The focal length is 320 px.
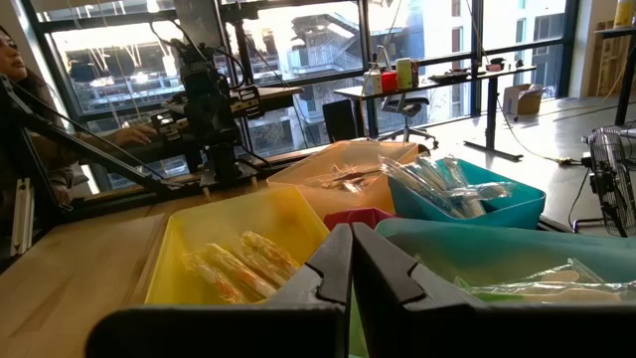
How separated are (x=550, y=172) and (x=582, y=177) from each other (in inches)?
8.21

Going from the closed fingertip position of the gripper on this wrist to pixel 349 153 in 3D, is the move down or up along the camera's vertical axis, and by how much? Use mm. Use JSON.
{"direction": "up", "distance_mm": 75}

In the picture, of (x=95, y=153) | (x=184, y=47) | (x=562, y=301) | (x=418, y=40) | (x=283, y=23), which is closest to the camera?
(x=562, y=301)

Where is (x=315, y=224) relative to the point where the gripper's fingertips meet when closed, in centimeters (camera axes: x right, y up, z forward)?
(-2.2, -3.9, 30.5)

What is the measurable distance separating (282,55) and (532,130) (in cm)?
288.2

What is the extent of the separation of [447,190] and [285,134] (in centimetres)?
335.8

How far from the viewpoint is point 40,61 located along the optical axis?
9.483 feet

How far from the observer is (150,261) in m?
0.472

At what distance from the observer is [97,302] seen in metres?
0.398

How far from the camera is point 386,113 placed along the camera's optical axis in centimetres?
377.9

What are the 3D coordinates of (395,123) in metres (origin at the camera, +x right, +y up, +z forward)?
(0.838, 0.662, 3.854)

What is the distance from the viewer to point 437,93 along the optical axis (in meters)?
3.920

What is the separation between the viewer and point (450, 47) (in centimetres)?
383.6

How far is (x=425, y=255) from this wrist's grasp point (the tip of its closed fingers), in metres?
0.271

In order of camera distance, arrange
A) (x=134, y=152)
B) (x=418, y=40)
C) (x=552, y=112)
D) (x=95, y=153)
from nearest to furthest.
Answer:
1. (x=95, y=153)
2. (x=134, y=152)
3. (x=418, y=40)
4. (x=552, y=112)

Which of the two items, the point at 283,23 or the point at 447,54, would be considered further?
the point at 447,54

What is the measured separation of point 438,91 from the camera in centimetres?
391.4

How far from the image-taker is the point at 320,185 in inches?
24.95

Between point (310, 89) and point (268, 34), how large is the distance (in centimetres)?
71.1

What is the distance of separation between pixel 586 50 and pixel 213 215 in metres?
5.437

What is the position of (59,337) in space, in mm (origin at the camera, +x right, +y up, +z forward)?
(-290, -173, 348)

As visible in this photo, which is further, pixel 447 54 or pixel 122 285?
pixel 447 54

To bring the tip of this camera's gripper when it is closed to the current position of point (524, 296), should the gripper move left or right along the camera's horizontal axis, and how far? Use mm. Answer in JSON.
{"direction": "right", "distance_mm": 140}

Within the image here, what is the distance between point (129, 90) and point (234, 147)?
322.3cm

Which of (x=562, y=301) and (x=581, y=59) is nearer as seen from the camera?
(x=562, y=301)

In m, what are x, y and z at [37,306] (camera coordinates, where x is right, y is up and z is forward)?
(-0.365, -0.162, 0.404)

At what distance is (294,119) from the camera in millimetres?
3670
